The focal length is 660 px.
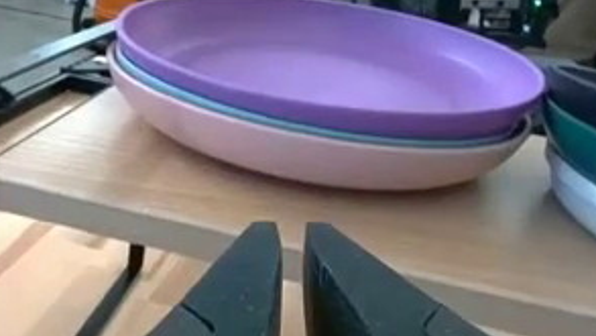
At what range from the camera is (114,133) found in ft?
0.893

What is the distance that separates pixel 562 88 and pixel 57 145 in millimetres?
197

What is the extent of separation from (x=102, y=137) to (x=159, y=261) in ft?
0.708

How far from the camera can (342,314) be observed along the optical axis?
0.259ft

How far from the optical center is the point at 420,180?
24.4cm

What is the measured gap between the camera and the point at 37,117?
681 mm

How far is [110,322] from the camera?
394 millimetres

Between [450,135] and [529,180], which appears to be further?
[529,180]

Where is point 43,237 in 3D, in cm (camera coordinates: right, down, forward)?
(-18.5, 5.0, 46.5)

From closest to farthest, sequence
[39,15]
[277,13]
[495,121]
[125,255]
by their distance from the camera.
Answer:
1. [495,121]
2. [277,13]
3. [125,255]
4. [39,15]

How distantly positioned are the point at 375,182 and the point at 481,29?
1.301ft

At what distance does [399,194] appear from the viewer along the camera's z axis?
0.879 feet

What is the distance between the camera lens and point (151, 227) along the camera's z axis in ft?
0.706

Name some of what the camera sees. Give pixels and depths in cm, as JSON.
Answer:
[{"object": "pink plate", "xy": [293, 153], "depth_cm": 23.1}, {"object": "pale blue-green plate", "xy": [255, 117], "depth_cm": 22.9}]

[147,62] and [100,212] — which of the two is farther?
[147,62]

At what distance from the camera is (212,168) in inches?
10.15

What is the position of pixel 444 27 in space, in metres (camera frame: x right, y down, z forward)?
(0.080, -0.078, 0.370)

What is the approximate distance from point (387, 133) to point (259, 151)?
4.5 cm
